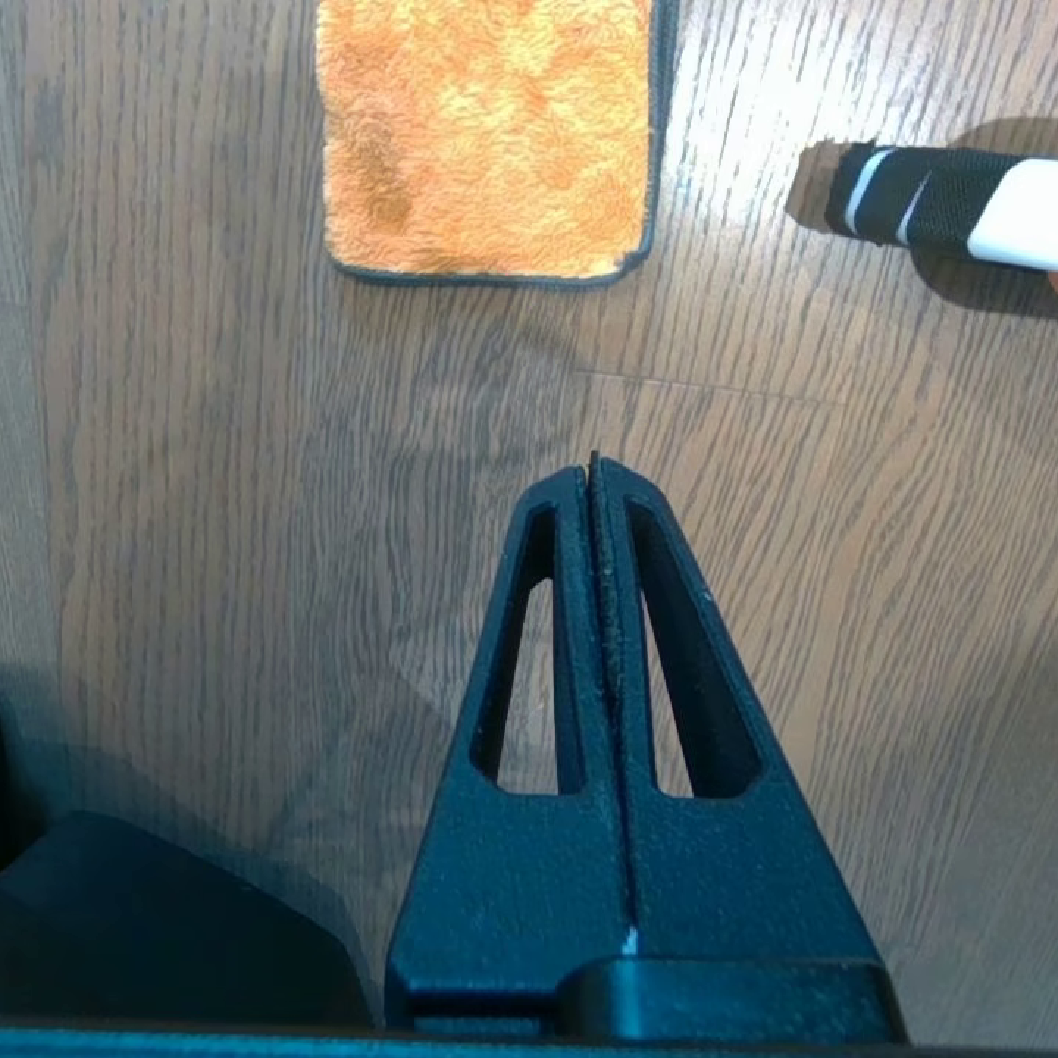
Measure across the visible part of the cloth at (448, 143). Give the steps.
True size: about 14.1 cm
Opposite edges: (325, 143), (663, 143)
Apparent size = 663 - 325 = 338 px
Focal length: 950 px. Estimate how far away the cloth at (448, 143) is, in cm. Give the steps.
Distance from the camera = focal length * true size / apparent size = 950 * 14.1 / 338 = 39.6 cm
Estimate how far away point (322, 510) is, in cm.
46.2
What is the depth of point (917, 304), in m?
0.417
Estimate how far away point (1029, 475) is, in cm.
44.2
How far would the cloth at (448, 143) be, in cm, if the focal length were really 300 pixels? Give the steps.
Distance from the camera = focal length * true size / apparent size = 300 * 14.1 / 338 = 12.5 cm
